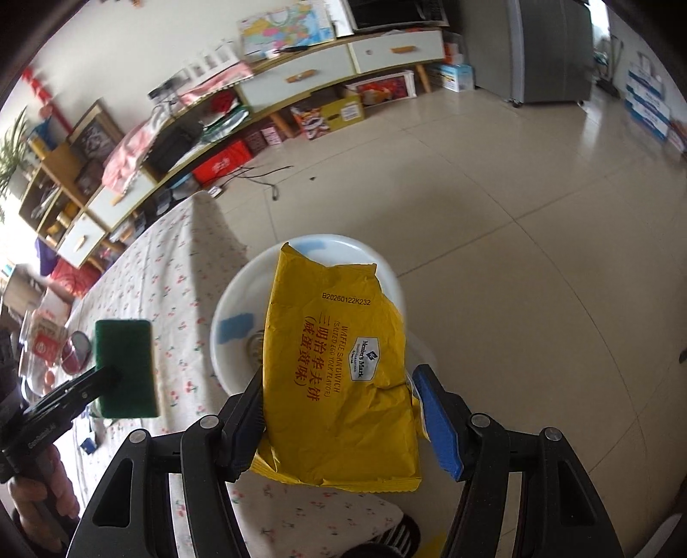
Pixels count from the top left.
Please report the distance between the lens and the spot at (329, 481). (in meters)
0.085
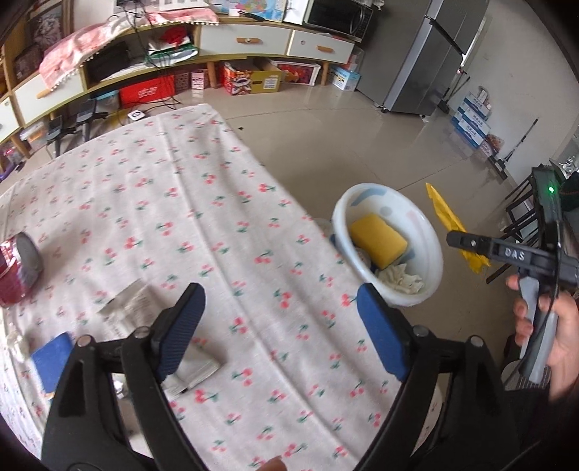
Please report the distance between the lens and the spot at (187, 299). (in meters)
0.092
